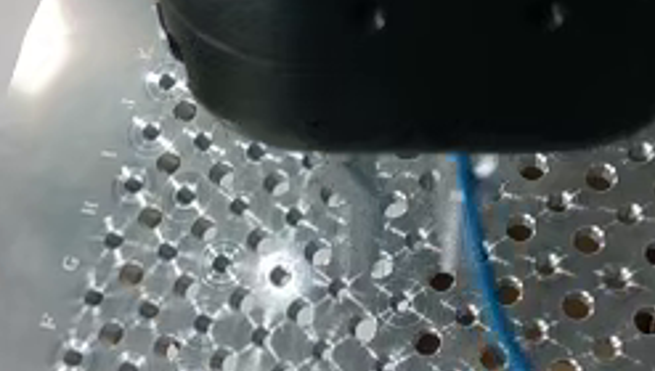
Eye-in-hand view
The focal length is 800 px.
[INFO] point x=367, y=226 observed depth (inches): 10.1
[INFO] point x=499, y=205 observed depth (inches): 9.8
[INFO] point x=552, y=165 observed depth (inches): 9.8
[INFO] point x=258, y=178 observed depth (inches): 10.6
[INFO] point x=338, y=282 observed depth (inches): 9.9
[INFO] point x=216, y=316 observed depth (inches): 10.1
